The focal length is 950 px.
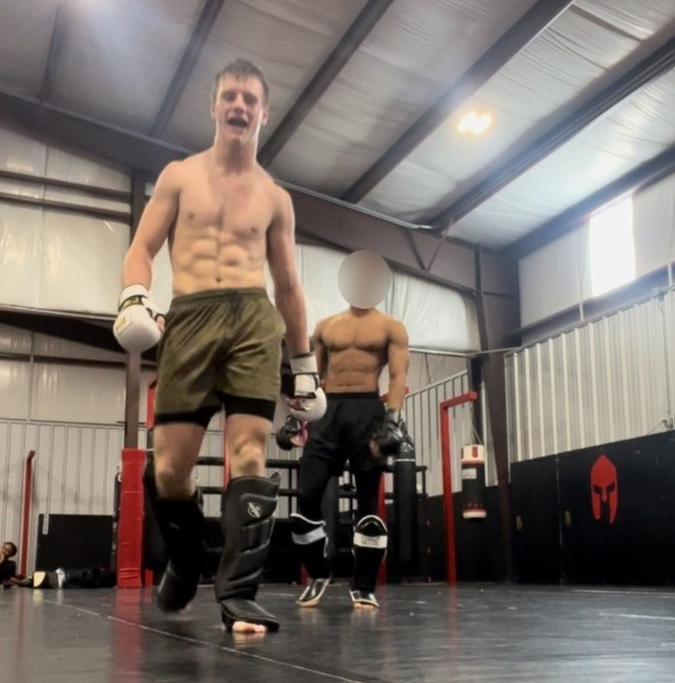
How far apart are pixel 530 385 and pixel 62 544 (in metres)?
4.44

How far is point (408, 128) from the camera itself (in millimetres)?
7176

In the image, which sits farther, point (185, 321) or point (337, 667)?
point (185, 321)

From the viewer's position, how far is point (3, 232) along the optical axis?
7637mm

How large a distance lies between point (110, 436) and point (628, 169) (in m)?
5.81

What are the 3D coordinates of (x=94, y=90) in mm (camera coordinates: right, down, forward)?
(-1956, -2019, 7645)

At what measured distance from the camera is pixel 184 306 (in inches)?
81.0

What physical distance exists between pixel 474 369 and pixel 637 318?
233 cm

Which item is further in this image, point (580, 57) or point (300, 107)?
point (300, 107)

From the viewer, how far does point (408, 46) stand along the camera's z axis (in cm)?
619

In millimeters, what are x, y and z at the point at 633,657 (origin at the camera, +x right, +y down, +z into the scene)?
(487, 518, 1560)

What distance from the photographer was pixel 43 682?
4.04 ft

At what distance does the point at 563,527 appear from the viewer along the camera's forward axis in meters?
6.42

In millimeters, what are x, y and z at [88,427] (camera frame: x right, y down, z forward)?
(-2591, 898, 9867)

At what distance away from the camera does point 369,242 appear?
8.55 m

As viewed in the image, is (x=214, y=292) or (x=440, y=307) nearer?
(x=214, y=292)

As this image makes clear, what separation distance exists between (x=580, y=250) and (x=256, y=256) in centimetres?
629

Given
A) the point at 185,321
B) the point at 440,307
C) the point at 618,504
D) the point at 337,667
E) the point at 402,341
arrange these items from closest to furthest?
the point at 337,667, the point at 185,321, the point at 402,341, the point at 618,504, the point at 440,307

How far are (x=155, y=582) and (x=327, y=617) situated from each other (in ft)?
15.5

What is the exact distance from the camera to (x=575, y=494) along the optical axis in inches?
248

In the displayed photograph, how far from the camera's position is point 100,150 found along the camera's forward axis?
26.8ft

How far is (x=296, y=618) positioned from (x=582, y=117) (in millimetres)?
5028

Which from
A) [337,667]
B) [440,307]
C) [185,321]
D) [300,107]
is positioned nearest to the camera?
[337,667]
